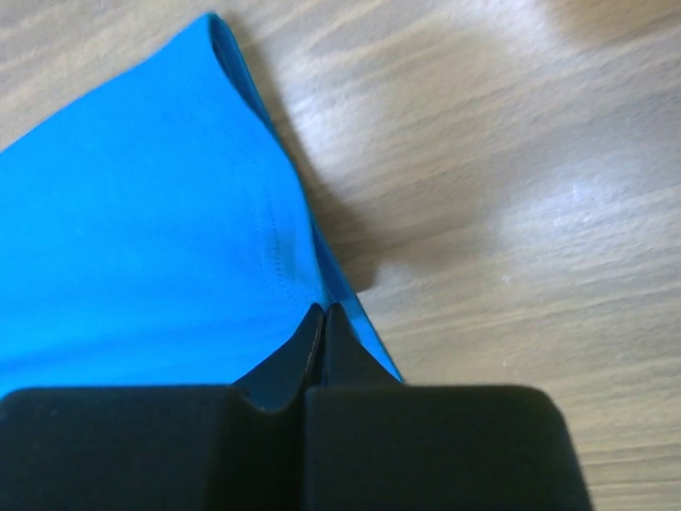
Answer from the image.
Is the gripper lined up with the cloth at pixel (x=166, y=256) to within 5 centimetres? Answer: no
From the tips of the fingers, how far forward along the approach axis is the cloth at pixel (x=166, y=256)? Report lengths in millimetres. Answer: 40 millimetres
